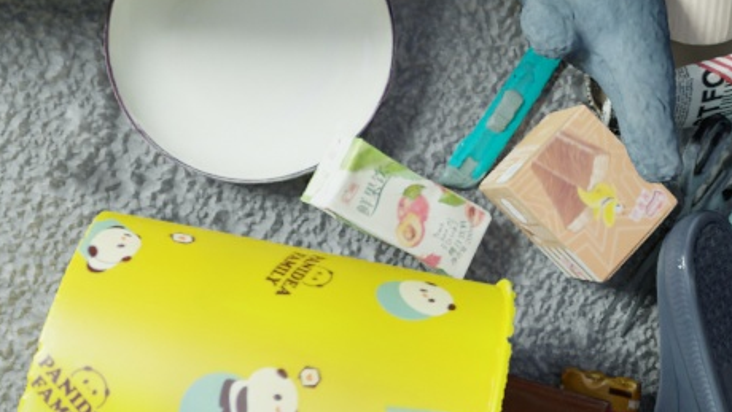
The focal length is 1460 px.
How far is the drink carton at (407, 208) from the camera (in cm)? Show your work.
Edge pixels: (319, 164), (478, 247)
Real size ≈ 12.0 cm
Apparent size = √((478 - 319)² + (247 - 164)²) = 179 px
Depth = focal length × real size / apparent size = 1460 × 12.0 / 179 = 97.9 cm
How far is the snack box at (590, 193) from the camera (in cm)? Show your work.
Edge pixels: (523, 137), (636, 250)
Real size ≈ 11.0 cm
Apparent size = √((636 - 523)² + (250 - 137)²) = 160 px
Depth = focal length × real size / apparent size = 1460 × 11.0 / 160 = 100.4 cm
